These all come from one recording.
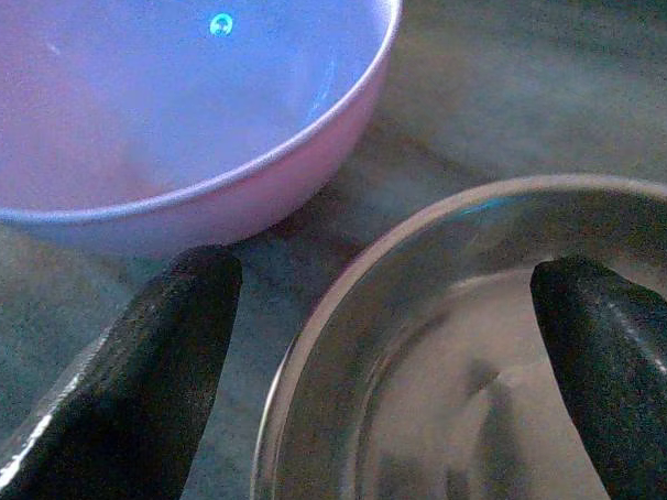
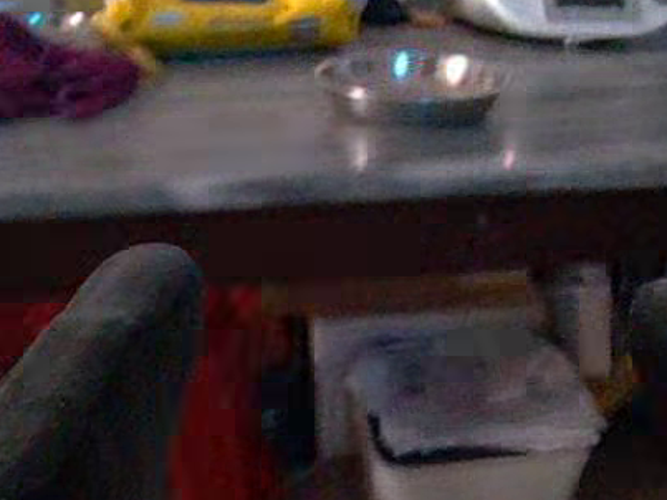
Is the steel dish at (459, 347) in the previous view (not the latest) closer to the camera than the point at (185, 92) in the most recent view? Yep
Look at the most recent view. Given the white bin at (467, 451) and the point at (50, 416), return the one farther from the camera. white bin at (467, 451)
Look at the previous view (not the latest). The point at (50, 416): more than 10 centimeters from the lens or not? Nope
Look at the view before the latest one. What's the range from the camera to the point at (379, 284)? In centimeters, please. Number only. 11.7
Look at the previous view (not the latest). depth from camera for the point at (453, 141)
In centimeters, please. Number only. 17.0
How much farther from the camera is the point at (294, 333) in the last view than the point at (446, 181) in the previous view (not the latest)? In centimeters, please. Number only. 91.3
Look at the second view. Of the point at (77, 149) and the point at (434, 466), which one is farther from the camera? point at (434, 466)
